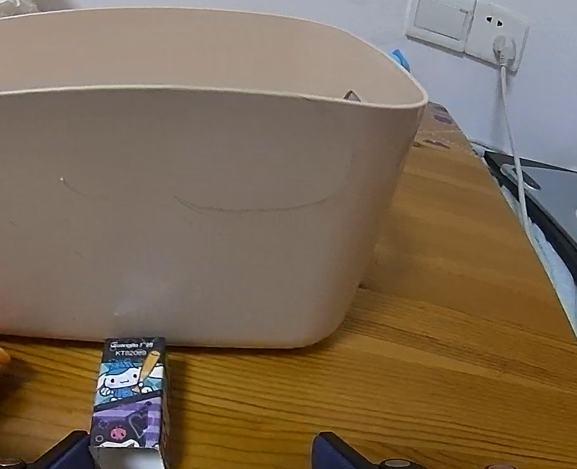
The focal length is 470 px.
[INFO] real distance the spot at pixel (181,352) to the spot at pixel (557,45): 68.9 cm
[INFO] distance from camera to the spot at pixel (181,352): 19.4 cm
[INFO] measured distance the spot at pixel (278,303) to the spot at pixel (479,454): 11.0 cm
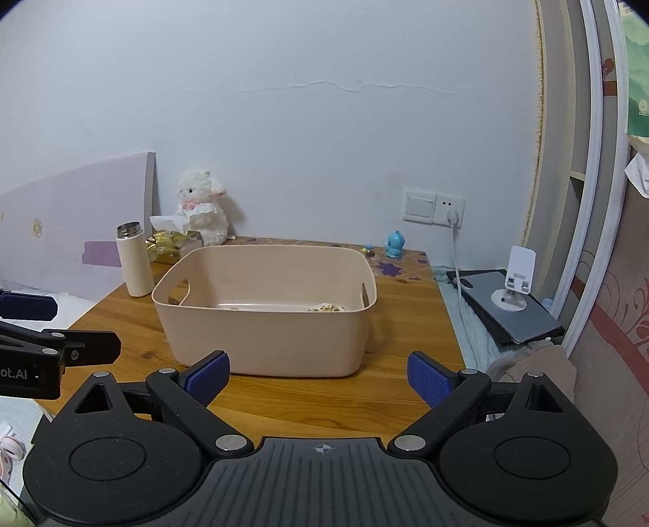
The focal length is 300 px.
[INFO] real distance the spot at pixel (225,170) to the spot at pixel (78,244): 69.5 cm
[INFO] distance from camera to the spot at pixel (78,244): 88.5 cm
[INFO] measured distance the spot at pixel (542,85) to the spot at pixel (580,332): 67.7 cm
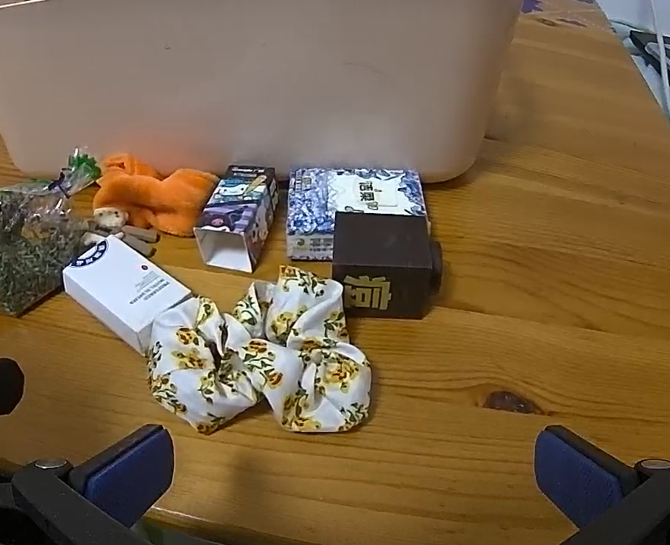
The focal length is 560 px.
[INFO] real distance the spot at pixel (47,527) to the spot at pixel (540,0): 66.7 cm
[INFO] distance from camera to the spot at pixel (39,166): 28.5 cm
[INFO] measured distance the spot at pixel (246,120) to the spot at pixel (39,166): 12.8 cm
